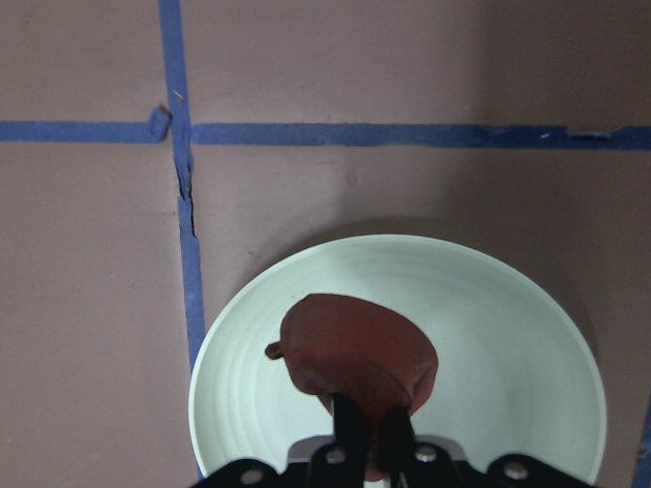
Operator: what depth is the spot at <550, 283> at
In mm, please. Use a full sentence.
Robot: From where the picture was taken, the spot at <550, 283> is about 230 mm away.
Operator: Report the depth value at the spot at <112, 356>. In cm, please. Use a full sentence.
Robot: The spot at <112, 356> has a depth from the camera of 26.8 cm.
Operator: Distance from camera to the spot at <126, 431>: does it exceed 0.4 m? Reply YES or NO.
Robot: NO
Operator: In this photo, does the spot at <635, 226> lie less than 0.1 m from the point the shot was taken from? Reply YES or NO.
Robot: NO
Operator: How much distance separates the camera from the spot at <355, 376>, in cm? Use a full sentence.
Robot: From where the picture was taken, the spot at <355, 376> is about 15.1 cm away.
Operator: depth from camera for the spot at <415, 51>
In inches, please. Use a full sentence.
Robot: The spot at <415, 51> has a depth from the camera of 8.2 in.
